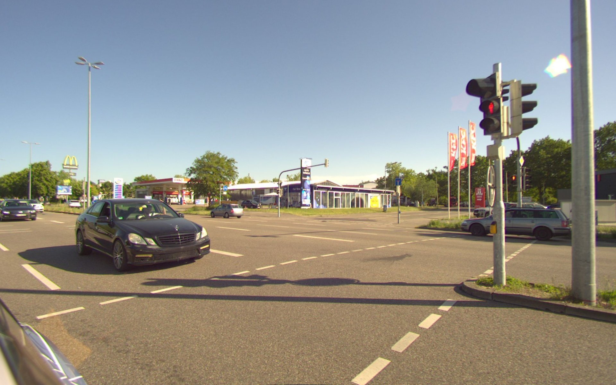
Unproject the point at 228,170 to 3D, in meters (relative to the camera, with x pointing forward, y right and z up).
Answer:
(49.86, -11.68, 3.17)

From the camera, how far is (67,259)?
8007 mm

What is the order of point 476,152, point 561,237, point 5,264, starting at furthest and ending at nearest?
point 476,152, point 561,237, point 5,264

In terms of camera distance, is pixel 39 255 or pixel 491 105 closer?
pixel 491 105

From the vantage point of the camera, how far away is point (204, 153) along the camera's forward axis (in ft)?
149

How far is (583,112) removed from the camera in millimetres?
4138

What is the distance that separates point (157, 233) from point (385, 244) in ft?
24.0

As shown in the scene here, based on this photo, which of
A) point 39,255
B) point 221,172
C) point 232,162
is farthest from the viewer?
point 232,162

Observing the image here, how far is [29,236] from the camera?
43.5 feet

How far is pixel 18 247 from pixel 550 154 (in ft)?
268

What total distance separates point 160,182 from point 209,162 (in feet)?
113

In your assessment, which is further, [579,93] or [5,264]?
[5,264]

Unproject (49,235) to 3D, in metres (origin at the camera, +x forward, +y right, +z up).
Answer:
(13.33, -10.55, -1.81)

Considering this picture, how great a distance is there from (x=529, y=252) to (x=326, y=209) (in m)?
41.7

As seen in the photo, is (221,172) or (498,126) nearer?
(498,126)

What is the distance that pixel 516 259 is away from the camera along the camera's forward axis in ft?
27.6

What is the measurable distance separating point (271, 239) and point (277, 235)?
5.90ft

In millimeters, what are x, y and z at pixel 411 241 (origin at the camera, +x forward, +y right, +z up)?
(12856, 4359, -1938)

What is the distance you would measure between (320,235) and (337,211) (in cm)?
3732

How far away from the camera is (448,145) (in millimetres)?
33551

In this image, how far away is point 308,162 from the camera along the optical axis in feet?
164

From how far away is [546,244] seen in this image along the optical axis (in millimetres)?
12823

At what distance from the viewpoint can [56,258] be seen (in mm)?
8187
